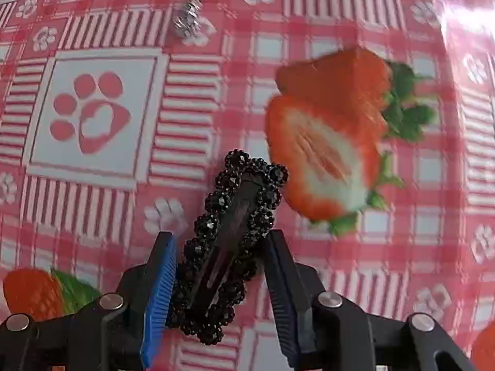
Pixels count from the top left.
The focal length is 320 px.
To fit around the black beaded hair clip at x=213, y=272, the fingers should spread 2.5 cm.
Looking through the camera, the black beaded hair clip at x=213, y=272 is about 11.5 cm away.
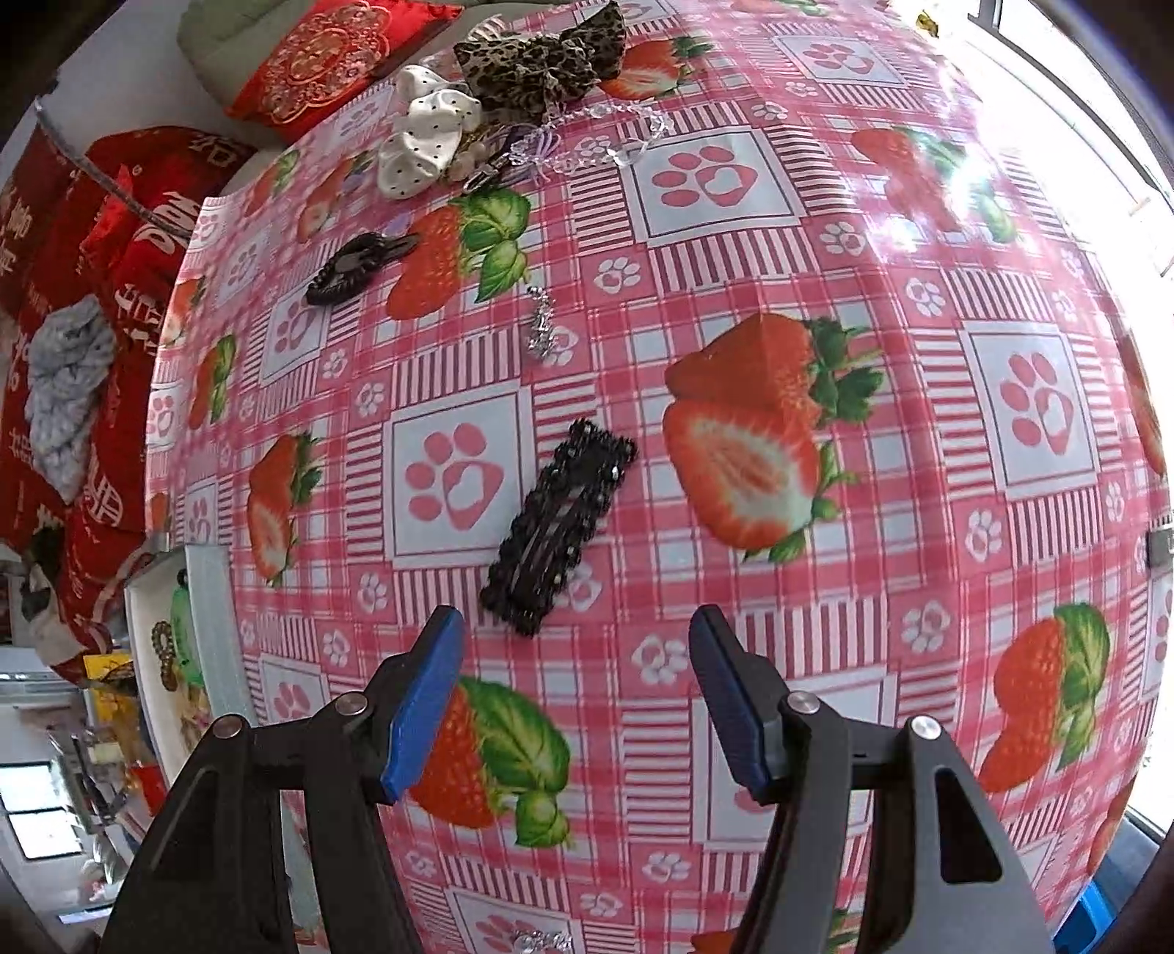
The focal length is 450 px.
To fit around the black hair clip at x=572, y=492, the fingers should spread 2.6 cm.
Looking through the camera, the black hair clip at x=572, y=492 is about 15.9 cm away.
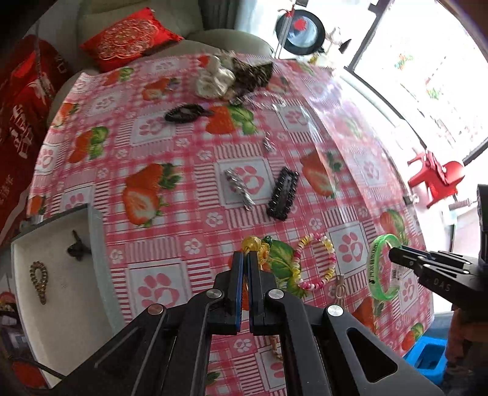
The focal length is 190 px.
To fit around the dark hair clip at x=280, y=204, the fingers should spread 2.9 cm.
Looking through the camera, the silver clip at x=238, y=186 is about 23.2 cm away.
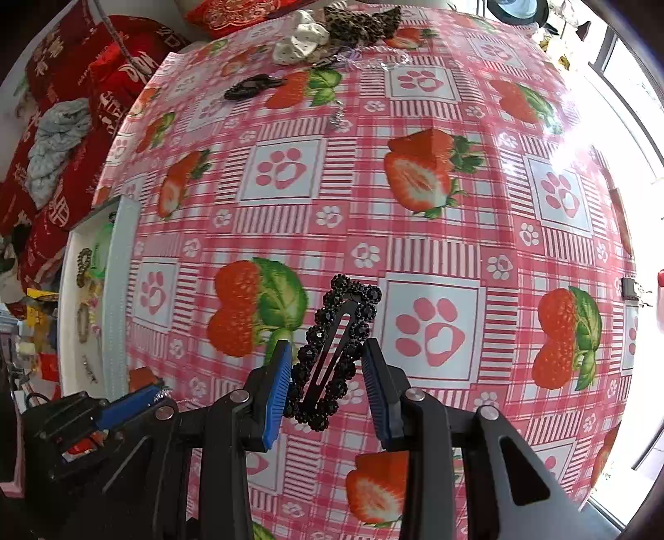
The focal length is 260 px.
Looking through the camera, the black beaded hair clip at x=353, y=298 is about 12.9 cm away.
